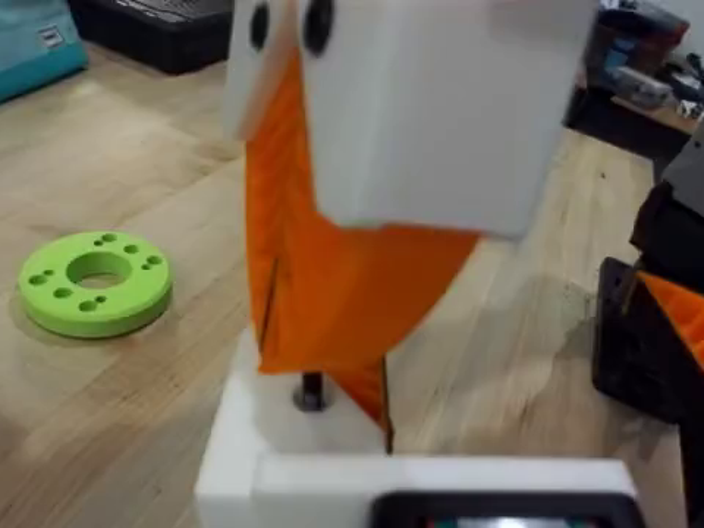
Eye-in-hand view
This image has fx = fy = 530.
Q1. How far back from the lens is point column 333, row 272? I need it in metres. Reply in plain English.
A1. Somewhere near 0.106 meters.

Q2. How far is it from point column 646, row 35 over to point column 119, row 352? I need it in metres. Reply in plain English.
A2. ~1.908 meters

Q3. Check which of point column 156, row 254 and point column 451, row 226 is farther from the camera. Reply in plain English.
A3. The more distant is point column 156, row 254.

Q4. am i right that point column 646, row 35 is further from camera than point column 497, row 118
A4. yes

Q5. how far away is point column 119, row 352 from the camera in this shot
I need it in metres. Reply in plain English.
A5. Roughly 0.336 meters from the viewpoint.

